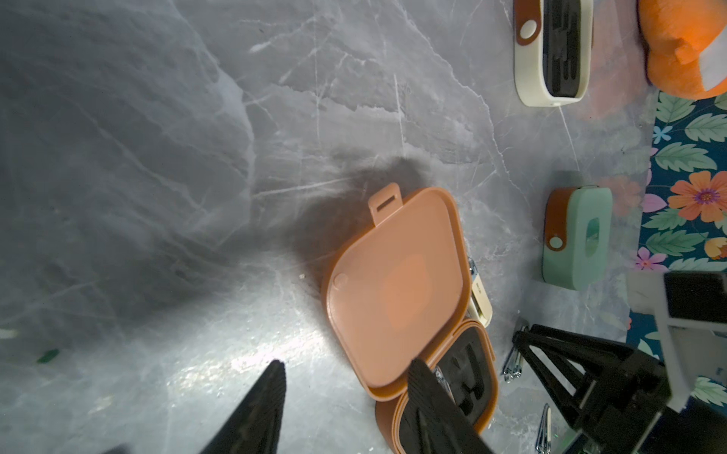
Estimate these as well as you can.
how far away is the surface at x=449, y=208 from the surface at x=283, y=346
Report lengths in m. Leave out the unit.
0.129
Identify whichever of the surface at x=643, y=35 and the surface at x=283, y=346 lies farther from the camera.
surface at x=643, y=35
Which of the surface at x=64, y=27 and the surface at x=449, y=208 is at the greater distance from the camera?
surface at x=449, y=208
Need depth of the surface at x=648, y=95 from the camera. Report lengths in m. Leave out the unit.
0.441
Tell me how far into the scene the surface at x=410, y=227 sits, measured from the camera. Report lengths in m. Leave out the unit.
0.151
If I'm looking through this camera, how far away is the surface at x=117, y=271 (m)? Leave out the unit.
0.100
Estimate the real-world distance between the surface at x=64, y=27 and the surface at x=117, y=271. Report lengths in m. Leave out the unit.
0.082
